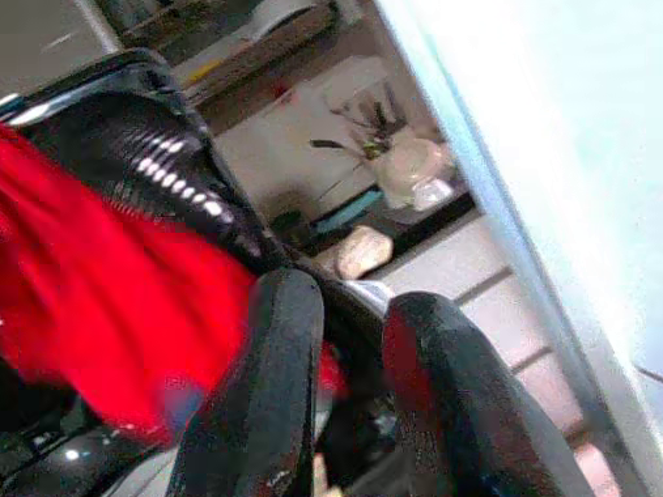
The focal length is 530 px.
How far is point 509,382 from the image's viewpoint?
7.3 centimetres

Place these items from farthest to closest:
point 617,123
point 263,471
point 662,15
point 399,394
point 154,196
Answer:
1. point 154,196
2. point 617,123
3. point 662,15
4. point 399,394
5. point 263,471

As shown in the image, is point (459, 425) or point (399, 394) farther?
point (399, 394)

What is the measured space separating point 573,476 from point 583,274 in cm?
26.7

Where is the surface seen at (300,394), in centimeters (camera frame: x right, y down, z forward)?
(-0.4, 1.9, 6.8)

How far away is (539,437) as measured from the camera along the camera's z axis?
0.212ft

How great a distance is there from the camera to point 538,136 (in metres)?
0.279

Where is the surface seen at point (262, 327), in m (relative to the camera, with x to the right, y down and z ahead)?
(-0.011, 0.012, 0.080)

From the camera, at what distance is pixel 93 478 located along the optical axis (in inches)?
29.75

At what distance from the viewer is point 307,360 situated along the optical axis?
7.5 cm

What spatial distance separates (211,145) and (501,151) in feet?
1.663

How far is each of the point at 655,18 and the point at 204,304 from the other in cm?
27.8

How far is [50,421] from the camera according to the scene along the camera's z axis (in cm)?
73.4

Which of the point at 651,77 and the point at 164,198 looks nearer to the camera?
the point at 651,77

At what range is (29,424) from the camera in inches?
28.62

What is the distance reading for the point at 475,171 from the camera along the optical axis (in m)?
0.306

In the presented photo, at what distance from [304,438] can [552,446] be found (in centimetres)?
3.0

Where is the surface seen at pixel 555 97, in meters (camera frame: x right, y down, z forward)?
(0.106, -0.072, 0.257)

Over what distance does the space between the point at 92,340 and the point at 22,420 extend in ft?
1.717

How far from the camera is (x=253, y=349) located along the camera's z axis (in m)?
0.075

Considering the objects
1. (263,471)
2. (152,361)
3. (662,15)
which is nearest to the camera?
(263,471)

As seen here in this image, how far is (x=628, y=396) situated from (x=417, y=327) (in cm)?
31.0
